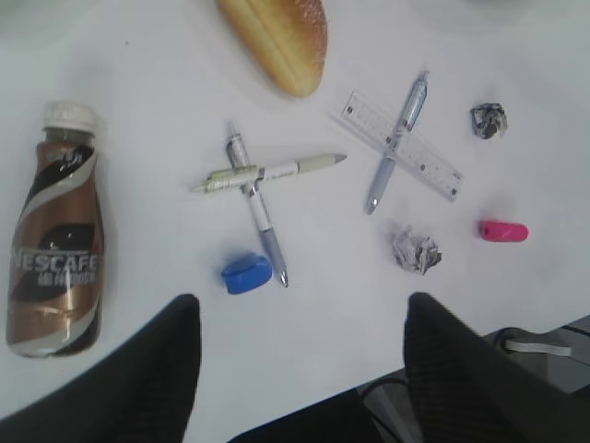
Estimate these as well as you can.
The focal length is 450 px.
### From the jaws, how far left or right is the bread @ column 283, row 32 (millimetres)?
13 millimetres left

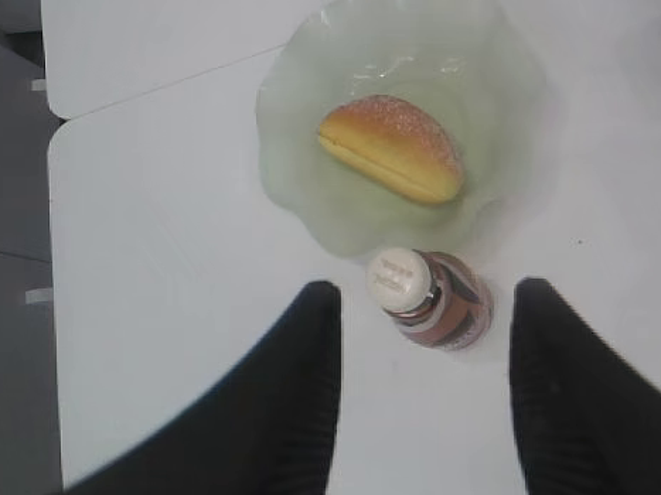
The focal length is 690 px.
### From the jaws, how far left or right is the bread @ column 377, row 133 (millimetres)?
29 millimetres left

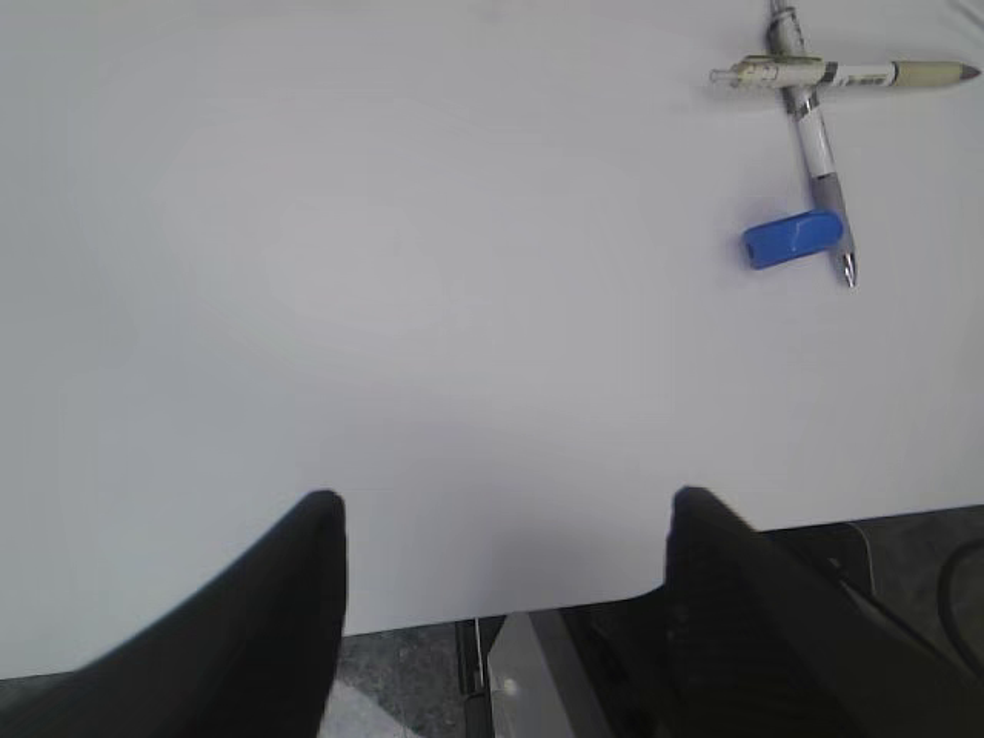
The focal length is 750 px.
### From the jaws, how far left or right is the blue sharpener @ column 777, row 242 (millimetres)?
125 millimetres right

